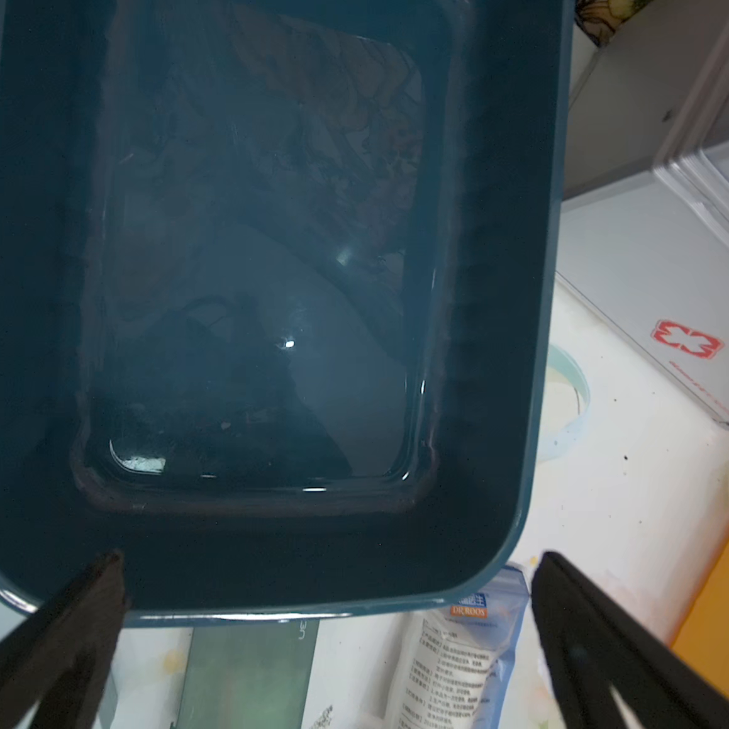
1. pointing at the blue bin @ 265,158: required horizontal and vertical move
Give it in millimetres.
39 left / 65 up
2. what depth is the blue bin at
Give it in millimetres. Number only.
244
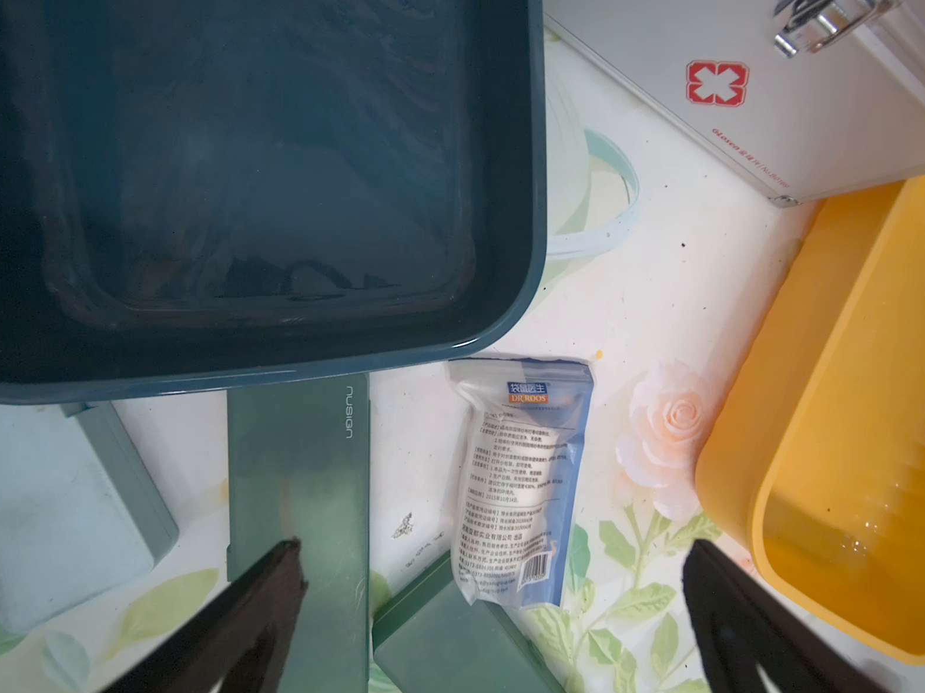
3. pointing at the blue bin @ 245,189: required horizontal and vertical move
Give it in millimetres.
135 left / 60 up
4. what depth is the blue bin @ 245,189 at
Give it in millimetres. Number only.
212
